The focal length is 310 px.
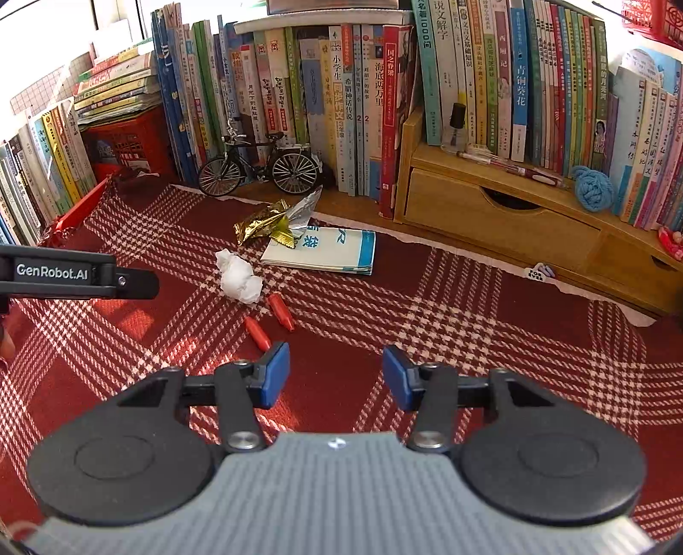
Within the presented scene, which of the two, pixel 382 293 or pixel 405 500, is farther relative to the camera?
pixel 382 293

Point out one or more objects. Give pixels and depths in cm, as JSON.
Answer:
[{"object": "model bicycle", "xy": [260, 164], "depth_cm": 44.2}, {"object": "red crate", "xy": [127, 141], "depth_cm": 42.9}, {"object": "gold foil wrapper", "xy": [273, 224], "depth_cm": 35.9}, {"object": "crumpled white tissue", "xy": [238, 278], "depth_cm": 29.3}, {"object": "red plaid cloth", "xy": [469, 308], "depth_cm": 29.4}]

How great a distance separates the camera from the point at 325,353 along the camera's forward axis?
268 millimetres

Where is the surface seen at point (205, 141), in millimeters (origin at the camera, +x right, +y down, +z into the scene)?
(-198, -196, 424)

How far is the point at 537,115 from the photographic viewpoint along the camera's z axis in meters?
0.28

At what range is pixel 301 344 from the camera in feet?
0.90

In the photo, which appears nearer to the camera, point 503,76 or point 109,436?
point 109,436

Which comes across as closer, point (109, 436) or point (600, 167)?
point (109, 436)

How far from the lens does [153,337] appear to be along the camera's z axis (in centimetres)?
27.6

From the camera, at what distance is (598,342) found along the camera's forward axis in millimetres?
248

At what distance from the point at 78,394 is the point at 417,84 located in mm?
491

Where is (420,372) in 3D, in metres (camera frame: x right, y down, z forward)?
(0.026, 0.031, 0.093)

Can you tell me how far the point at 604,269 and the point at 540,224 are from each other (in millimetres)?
114

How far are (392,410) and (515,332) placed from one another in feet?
0.47

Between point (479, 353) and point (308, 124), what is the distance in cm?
35.3

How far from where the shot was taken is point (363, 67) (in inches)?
11.87

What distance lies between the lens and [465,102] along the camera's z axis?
1.015 ft

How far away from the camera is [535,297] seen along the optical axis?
294 millimetres
